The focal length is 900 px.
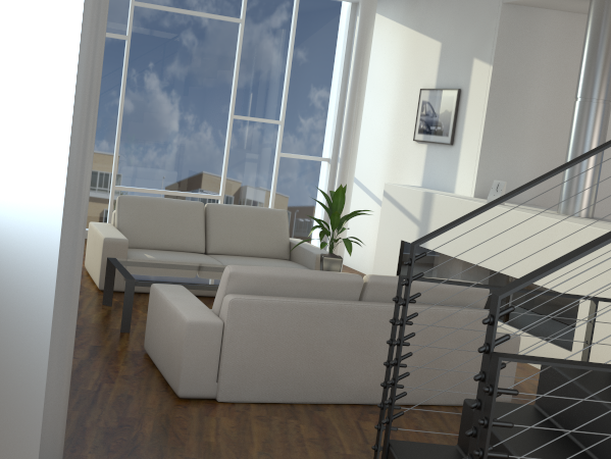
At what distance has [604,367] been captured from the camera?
6.78 feet

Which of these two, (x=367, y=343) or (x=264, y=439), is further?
(x=367, y=343)

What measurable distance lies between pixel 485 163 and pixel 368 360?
2.83m

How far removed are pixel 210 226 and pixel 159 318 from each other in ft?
7.80

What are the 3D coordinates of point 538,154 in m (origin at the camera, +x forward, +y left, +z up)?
(6.44, -1.64, 0.53)

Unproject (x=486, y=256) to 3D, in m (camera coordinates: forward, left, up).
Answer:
(5.69, -1.12, -0.17)

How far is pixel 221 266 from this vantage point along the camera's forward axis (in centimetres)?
547

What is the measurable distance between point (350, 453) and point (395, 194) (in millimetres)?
3685

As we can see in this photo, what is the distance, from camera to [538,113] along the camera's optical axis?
252 inches

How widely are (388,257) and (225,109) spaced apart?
2.31 m

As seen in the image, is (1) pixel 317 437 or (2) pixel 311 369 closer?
(1) pixel 317 437

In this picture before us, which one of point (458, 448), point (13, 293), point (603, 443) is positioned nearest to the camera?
point (13, 293)

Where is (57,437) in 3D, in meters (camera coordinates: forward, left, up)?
(2.86, 0.79, -0.66)

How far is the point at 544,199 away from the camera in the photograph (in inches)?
255

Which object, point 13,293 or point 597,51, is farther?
point 597,51

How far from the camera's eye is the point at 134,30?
780cm

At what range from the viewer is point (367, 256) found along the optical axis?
787cm

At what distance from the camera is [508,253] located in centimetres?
548

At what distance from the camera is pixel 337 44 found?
8521 millimetres

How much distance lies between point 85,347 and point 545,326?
2.53 metres

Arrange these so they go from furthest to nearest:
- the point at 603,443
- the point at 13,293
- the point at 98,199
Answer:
the point at 98,199
the point at 603,443
the point at 13,293

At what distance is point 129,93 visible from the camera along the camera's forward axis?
786 cm

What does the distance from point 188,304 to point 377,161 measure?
4.16 meters
